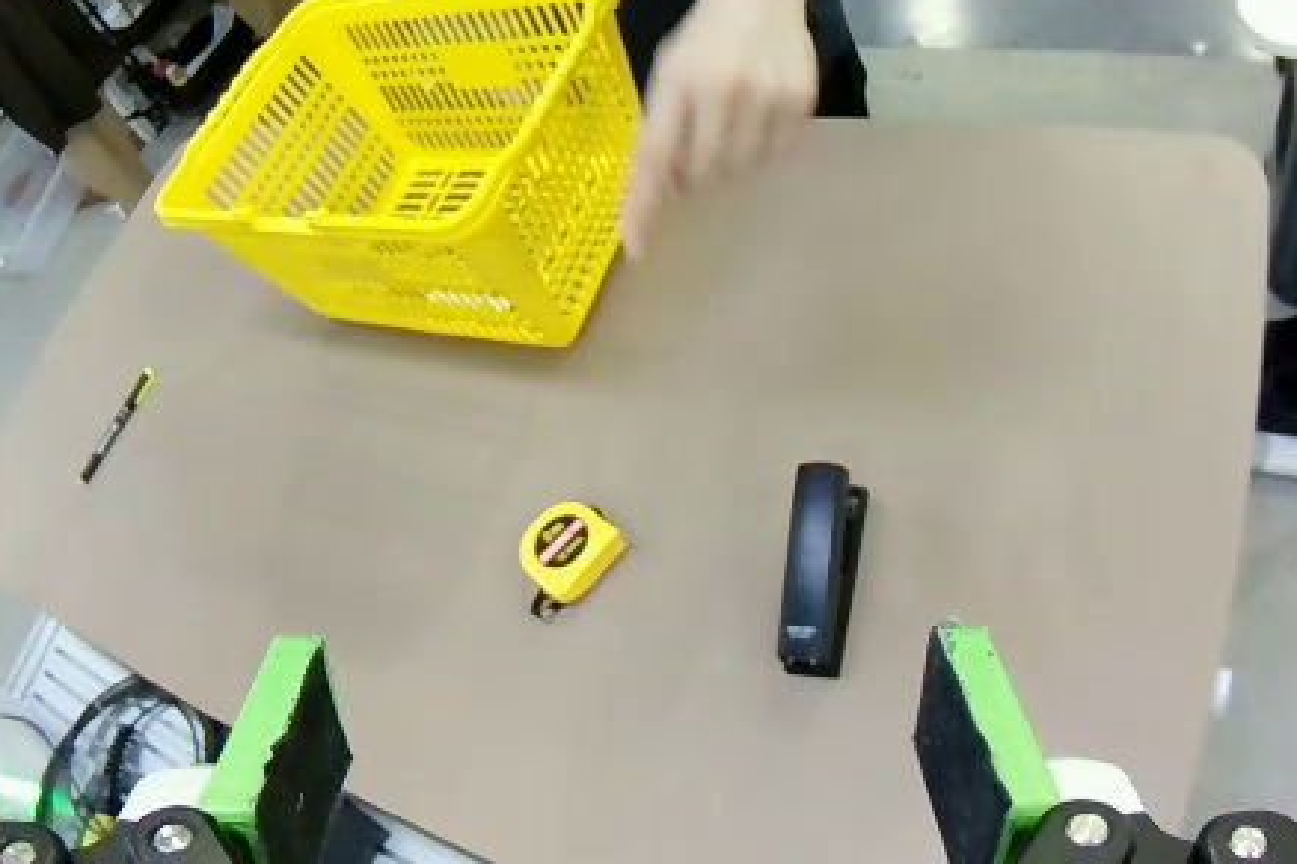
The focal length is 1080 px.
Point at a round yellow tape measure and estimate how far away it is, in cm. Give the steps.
Position in the image: (571, 544)
Edges: (535, 582), (602, 515)
Size in the image = sqrt((602 - 535)**2 + (582 - 515)**2) = 95 px
True size ~ 6.1 cm
Depth = focal length * true size / size in the image = 1080 * 6.1 / 95 = 69.3 cm
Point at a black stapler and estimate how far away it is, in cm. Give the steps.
Position in the image: (829, 509)
Edges: (807, 672), (835, 463)
Size in the image = sqrt((835 - 807)**2 + (672 - 463)**2) = 211 px
True size ~ 11.8 cm
Depth = focal length * true size / size in the image = 1080 * 11.8 / 211 = 60.4 cm
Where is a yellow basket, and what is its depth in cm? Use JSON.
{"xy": [419, 152], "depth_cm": 99.9}
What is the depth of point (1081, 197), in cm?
69.5
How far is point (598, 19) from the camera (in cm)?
72.3
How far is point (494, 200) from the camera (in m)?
0.643
